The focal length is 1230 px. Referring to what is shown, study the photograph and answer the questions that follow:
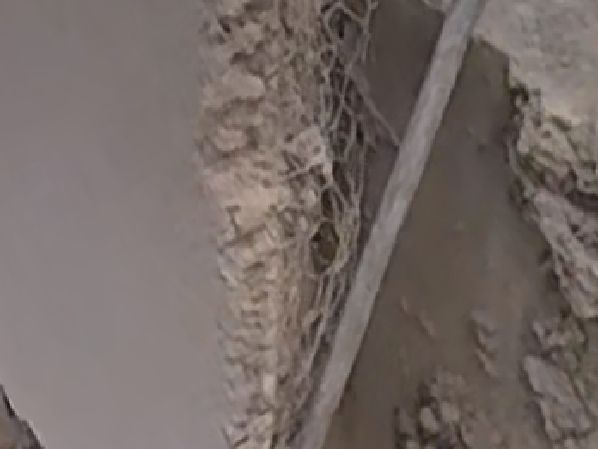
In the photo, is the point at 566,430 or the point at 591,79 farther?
the point at 566,430

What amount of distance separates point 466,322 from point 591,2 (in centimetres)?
14.9

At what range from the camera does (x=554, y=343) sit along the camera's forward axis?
0.483 metres

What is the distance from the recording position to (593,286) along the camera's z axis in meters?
0.439

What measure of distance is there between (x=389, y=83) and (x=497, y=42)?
0.239 ft

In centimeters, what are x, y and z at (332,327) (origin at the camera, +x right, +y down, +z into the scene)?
(1.3, 4.0, 48.3)

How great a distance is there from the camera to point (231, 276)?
16.77 inches

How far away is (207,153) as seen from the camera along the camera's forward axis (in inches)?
15.77

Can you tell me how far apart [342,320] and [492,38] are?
12.0cm

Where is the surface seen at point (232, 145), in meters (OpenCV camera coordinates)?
(-0.022, -0.026, 0.401)

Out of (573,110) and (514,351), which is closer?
(573,110)

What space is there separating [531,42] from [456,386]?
18.3cm

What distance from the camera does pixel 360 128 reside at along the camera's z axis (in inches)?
20.72

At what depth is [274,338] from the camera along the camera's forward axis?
44.7 centimetres

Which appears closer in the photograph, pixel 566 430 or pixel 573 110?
pixel 573 110

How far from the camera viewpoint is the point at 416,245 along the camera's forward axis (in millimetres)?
553

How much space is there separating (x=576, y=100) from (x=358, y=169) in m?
0.132

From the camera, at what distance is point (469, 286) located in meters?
0.526

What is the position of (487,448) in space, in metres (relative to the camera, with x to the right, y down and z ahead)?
(0.084, 0.099, 0.562)

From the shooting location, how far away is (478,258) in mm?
514

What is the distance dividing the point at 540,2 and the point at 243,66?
139 millimetres
